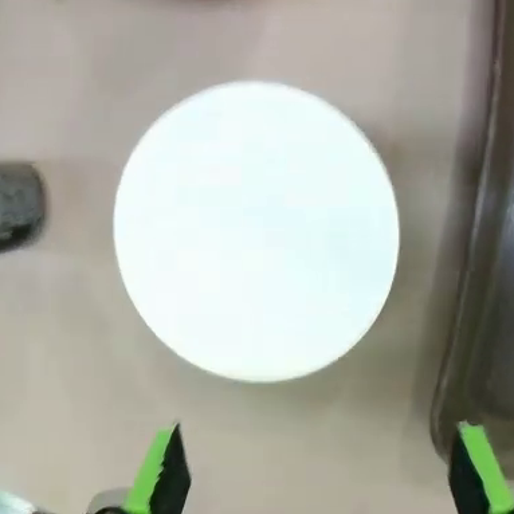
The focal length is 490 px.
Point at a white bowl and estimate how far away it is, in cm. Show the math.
Position in the image: (257, 231)
Opposite edges: (256, 82), (256, 381)
Apparent span = 381 - 82 = 299 px
Physical span ≈ 11.4 cm
Depth = focal length · physical span / apparent span = 490 · 11.4 / 299 = 18.7 cm
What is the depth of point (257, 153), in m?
0.17
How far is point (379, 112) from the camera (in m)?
0.20
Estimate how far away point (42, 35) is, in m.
0.22
